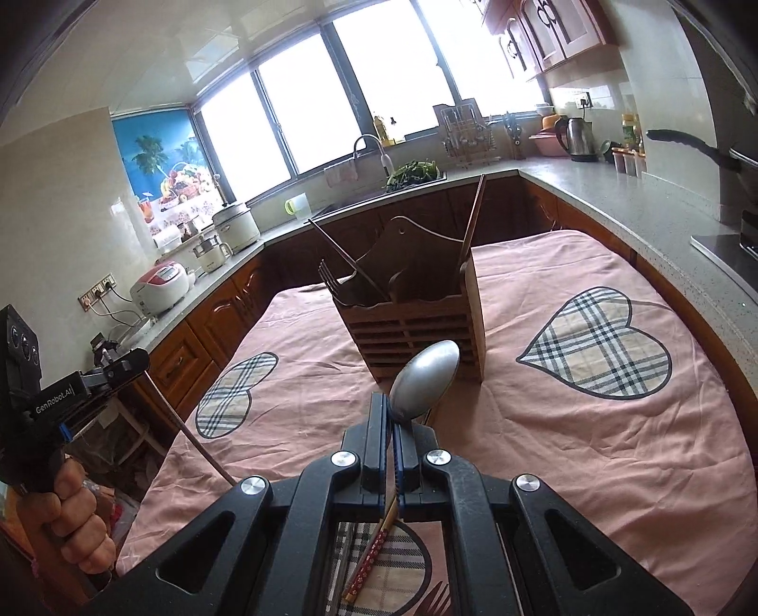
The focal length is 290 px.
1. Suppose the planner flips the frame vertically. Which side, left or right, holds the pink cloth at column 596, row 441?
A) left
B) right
B
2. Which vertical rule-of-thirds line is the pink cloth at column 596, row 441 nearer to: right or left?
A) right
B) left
A
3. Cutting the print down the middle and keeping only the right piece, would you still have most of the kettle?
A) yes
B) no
A
